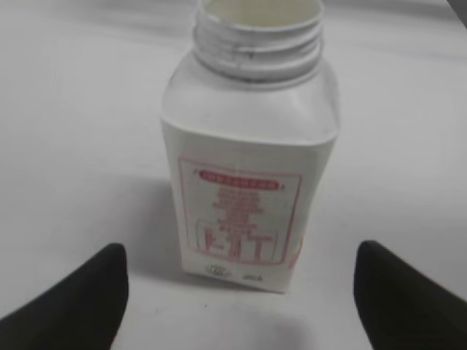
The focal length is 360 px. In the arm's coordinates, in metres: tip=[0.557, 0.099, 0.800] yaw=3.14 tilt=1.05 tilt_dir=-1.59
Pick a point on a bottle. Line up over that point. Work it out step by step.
Bottle: pixel (255, 200)
Where the gripper would land: (236, 291)
Error right in the image ≈ 0.003 m
Error up in the image ≈ 0.008 m
Image right, in the arm's axes = (cos(yaw), sin(yaw)) = (cos(3.14), sin(3.14)) = (-1.000, 0.002)
Image up, in the arm's axes = (-sin(yaw), cos(yaw)) = (-0.002, -1.000)
Move = error right × image right + error up × image up = 0.003 × (-1.000, 0.002) + 0.008 × (-0.002, -1.000) = (-0.003, -0.008) m
New position = tip + move = (0.557, 0.099) + (-0.003, -0.008) = (0.554, 0.091) m
Length of the move = √((-0.003)² + (-0.008)²) = 0.009 m
Already lined up (within 0.02 m)? 0.009 < 0.02, so yes
